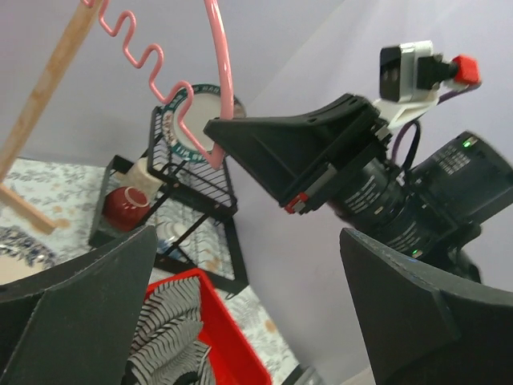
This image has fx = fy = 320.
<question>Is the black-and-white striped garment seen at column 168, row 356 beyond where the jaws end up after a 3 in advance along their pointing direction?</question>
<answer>No.</answer>
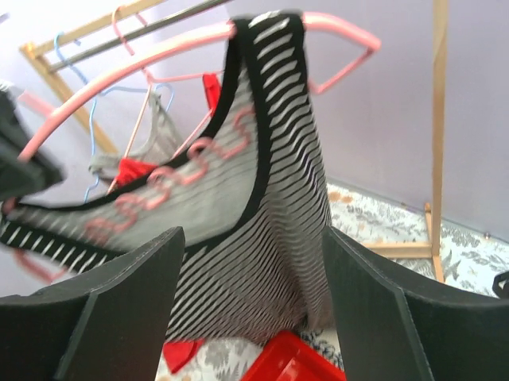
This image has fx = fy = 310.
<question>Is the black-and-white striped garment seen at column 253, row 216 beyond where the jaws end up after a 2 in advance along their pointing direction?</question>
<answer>Yes.</answer>
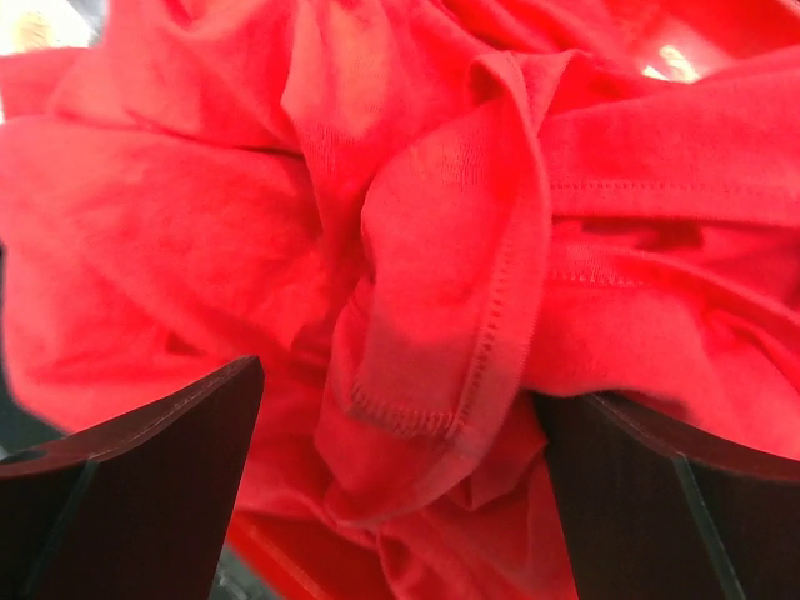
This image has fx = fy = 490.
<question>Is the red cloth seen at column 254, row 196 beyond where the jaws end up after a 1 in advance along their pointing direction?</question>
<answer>Yes.</answer>
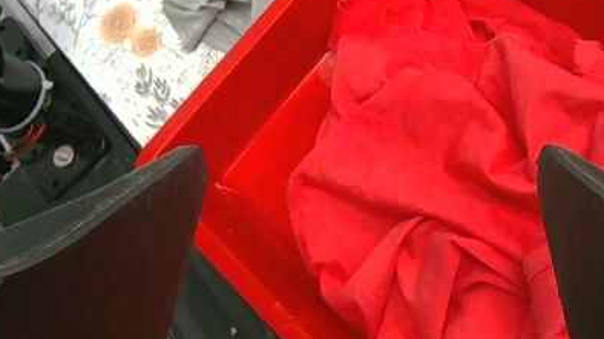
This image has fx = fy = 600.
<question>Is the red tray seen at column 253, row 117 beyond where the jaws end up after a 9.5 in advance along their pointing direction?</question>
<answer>No.</answer>
